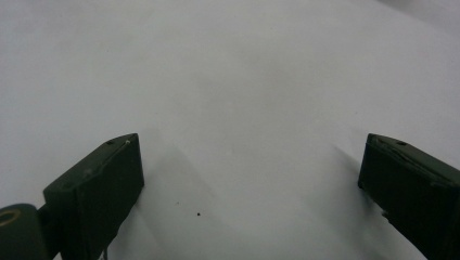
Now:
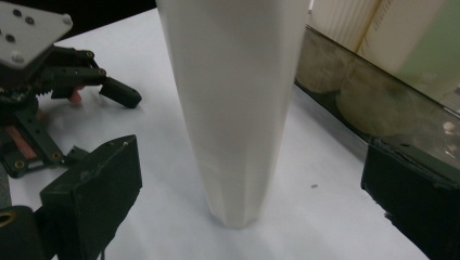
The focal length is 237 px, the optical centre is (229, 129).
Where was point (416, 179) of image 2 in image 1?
on the gripper
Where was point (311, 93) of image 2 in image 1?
out of view
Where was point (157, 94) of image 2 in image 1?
out of view
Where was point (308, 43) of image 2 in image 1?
out of view
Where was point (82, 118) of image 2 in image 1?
out of view
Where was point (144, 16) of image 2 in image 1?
out of view
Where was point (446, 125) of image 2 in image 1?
out of view
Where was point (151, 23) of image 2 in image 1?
out of view
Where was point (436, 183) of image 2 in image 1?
on the gripper
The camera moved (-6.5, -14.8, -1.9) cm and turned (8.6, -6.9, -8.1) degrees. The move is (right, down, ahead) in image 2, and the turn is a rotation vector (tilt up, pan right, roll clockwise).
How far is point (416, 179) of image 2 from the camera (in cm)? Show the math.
Match in image 1: it moves with the camera, so can't triangulate
Depth ~ 6.4 cm
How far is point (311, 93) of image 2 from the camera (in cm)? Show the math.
Match in image 1: out of view, so can't triangulate
Depth ~ 26.5 cm
